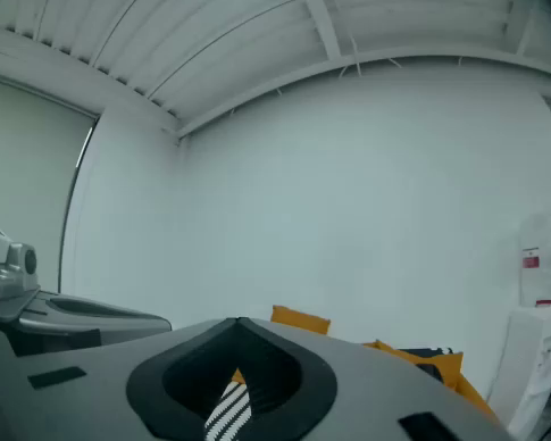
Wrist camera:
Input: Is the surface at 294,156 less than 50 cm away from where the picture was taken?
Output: no
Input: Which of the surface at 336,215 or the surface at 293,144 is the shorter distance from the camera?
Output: surface at 336,215
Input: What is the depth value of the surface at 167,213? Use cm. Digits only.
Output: 160
